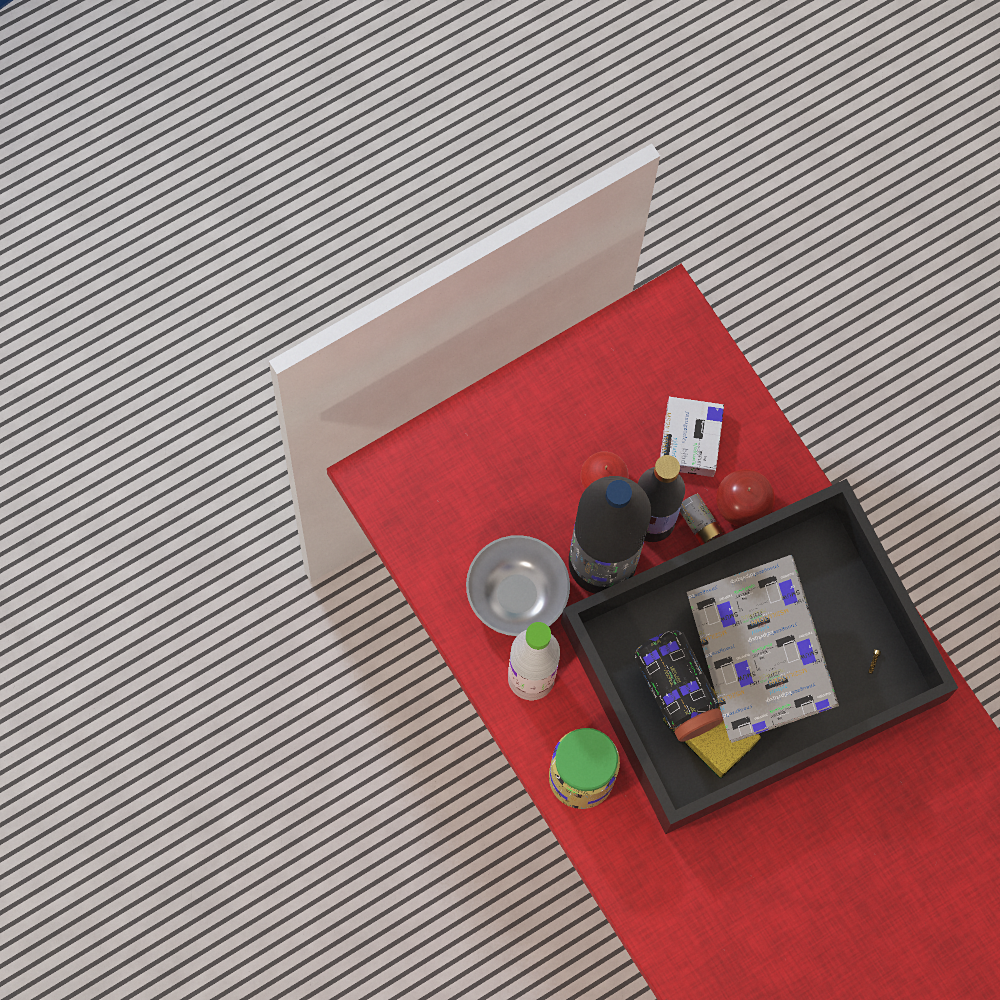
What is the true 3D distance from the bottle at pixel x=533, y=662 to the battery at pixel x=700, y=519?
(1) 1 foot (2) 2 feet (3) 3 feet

(1)

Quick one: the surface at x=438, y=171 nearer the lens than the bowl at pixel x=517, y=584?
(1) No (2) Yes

(1)

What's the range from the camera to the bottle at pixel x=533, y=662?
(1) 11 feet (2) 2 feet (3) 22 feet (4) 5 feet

(1)

